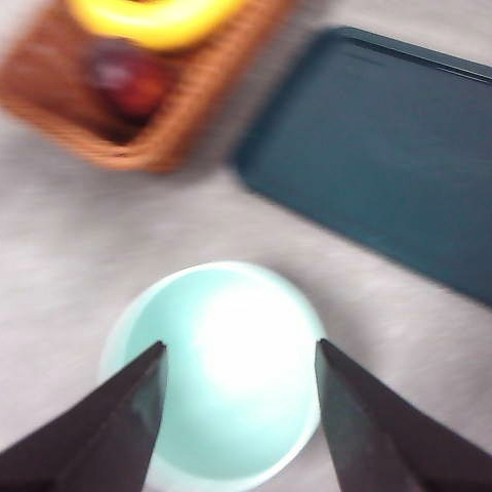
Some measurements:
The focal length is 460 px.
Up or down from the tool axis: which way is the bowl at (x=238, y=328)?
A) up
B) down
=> B
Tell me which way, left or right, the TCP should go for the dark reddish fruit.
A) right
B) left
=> B
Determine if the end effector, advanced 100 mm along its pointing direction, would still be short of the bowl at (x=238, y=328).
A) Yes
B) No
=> A
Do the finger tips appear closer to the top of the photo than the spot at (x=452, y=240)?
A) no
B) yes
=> A
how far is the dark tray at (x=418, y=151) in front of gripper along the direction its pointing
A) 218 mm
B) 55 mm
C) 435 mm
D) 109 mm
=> A
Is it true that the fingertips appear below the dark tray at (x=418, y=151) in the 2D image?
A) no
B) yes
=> B
